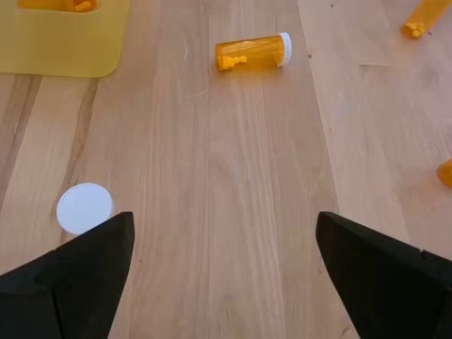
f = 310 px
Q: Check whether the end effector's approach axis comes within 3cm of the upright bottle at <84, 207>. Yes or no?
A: No.
